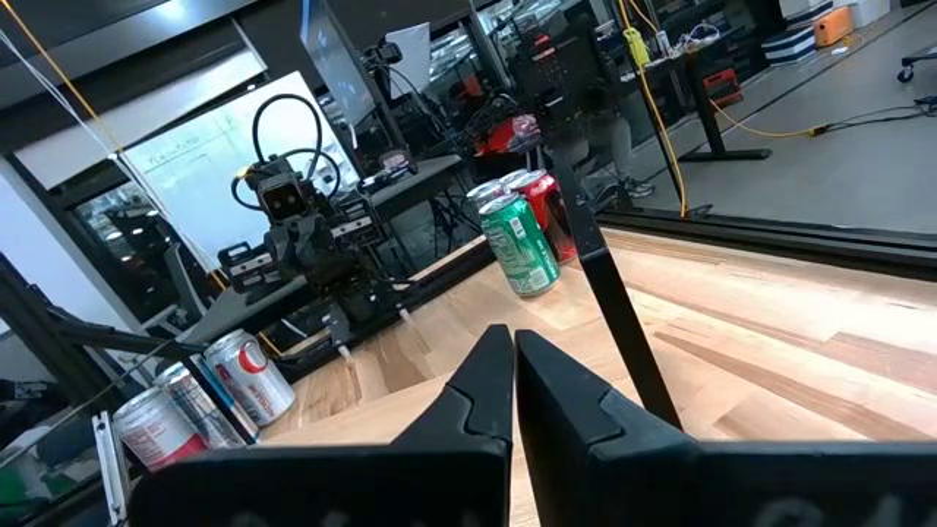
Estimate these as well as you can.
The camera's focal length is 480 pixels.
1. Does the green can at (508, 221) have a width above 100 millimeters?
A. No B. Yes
A
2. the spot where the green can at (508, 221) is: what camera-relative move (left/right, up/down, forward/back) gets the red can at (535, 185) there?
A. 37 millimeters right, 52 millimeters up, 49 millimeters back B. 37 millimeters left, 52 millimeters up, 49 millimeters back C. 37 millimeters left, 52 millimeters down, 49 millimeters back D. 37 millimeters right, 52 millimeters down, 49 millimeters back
C
